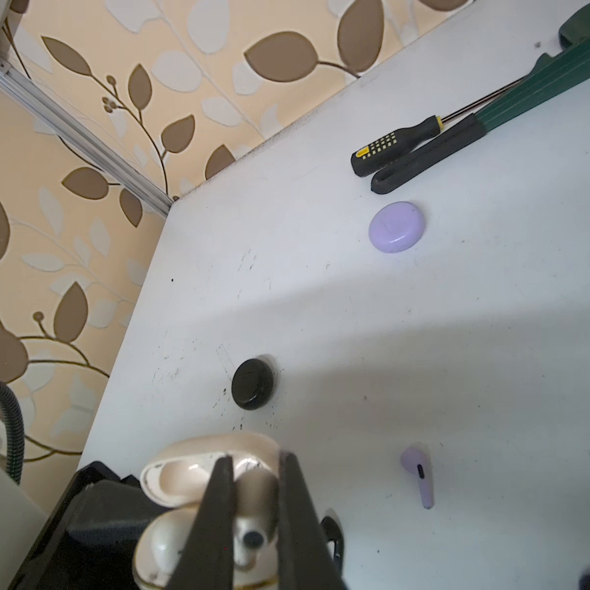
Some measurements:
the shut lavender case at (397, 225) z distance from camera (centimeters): 30.6
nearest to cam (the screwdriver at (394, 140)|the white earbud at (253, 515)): white earbud
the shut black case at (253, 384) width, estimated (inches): 1.8
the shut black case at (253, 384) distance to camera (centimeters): 33.3
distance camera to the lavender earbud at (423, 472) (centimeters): 21.3
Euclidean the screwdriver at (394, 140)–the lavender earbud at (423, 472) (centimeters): 29.4
